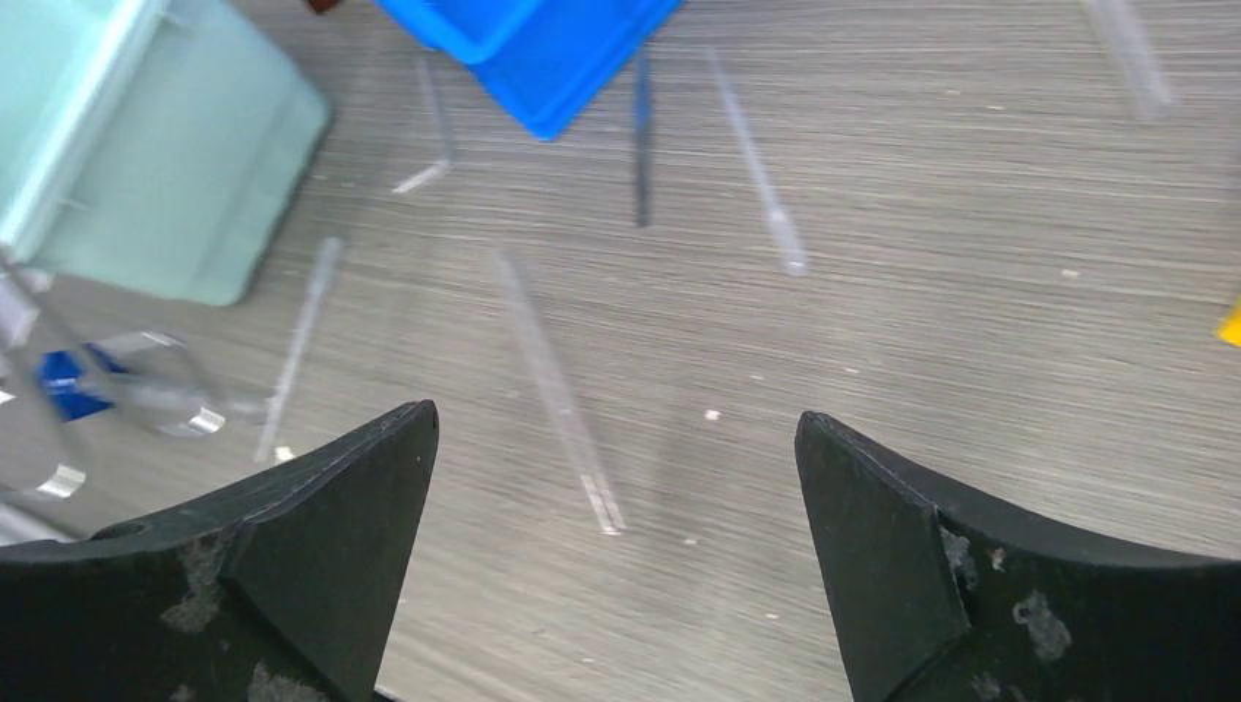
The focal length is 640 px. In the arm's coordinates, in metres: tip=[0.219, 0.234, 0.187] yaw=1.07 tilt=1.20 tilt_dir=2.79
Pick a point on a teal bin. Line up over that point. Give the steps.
Teal bin: pixel (166, 117)
Spot straight below the gripper: (746, 486)
Error right in the image: about -0.292 m
Error up in the image: about 0.200 m
Image right, in the arm's axes = (cos(yaw), sin(yaw)) = (cos(1.07), sin(1.07)) = (0.480, 0.877)
Image up, in the arm's axes = (-sin(yaw), cos(yaw)) = (-0.877, 0.480)
Move = error right * image right + error up * image up = -0.292 * (0.480, 0.877) + 0.200 * (-0.877, 0.480) = (-0.316, -0.160) m
New position = tip + move = (0.219, 0.234) + (-0.316, -0.160) = (-0.097, 0.074) m
Distance to move = sqrt((-0.316)^2 + (-0.160)^2) = 0.354 m
Already lined up (within 0.02 m)? 0.354 >= 0.02, so no
